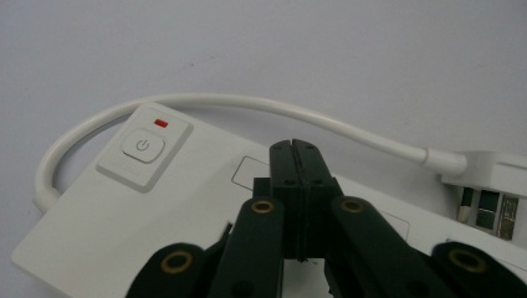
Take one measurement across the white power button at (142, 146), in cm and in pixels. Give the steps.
Physical size: about 1.4 cm
Edges: (136, 158), (150, 131)
Size in the image = sqrt((150 - 136)^2 + (158 - 131)^2) = 30 px
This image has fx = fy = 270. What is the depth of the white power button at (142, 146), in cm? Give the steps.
Distance from the camera = focal length * physical size / size in the image = 270 * 1.4 / 30 = 12.6 cm
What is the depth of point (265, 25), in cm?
20.5
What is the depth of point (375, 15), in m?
0.213
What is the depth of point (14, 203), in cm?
13.4
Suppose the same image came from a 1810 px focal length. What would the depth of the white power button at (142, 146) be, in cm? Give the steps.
Distance from the camera = focal length * physical size / size in the image = 1810 * 1.4 / 30 = 84.5 cm
